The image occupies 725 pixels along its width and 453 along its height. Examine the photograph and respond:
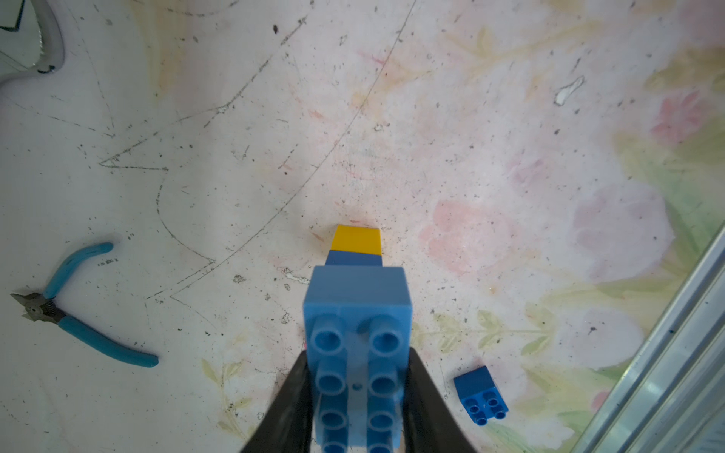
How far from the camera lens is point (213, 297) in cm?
21.5

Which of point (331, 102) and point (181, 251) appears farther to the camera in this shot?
point (181, 251)

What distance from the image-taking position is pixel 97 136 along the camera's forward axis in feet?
0.577

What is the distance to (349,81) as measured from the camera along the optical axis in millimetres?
157

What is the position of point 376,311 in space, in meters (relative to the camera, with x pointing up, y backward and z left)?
(-0.025, -0.074, -0.006)

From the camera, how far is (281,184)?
180 mm

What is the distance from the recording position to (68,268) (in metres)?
0.202

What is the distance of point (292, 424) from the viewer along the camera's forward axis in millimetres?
65

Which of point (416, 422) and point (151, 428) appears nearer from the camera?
point (416, 422)

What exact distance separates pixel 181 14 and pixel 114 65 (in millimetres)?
56

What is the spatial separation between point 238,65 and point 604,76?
0.220m

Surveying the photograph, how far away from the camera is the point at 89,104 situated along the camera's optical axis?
0.169 m

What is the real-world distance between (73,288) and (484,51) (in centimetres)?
36.1

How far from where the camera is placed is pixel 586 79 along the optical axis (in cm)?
15.0

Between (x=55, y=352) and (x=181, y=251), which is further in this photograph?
(x=55, y=352)

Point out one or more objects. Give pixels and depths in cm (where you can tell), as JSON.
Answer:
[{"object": "stacked dark blue brick", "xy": [354, 258]}, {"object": "loose dark blue brick", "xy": [481, 393], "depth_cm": 21.1}, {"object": "tabletop", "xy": [470, 156], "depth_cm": 16.8}, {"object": "pliers", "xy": [78, 329], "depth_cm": 22.6}, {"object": "light blue brick", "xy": [357, 310], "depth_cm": 7.4}]

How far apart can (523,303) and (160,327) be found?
312 millimetres

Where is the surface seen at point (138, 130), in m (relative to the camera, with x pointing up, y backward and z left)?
(0.057, -0.173, 0.149)
